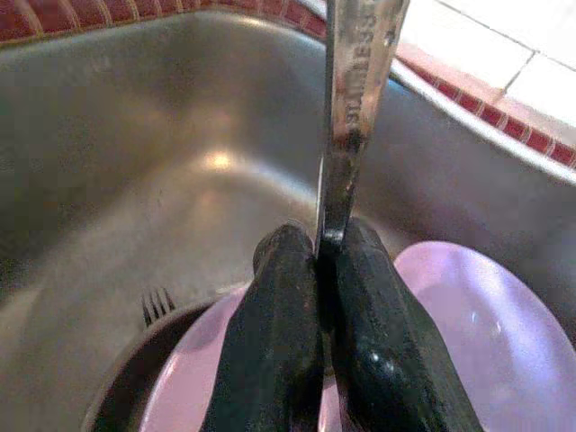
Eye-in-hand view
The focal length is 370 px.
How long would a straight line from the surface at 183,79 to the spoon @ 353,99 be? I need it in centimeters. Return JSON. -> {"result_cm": 22.3}
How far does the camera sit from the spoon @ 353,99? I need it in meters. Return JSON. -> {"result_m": 0.061}
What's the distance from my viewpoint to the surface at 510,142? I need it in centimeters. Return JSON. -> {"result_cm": 25.6}
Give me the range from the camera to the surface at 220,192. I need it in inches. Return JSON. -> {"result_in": 12.2}
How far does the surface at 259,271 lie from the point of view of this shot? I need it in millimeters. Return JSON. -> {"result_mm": 74}
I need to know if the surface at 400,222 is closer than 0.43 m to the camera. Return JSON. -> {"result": true}
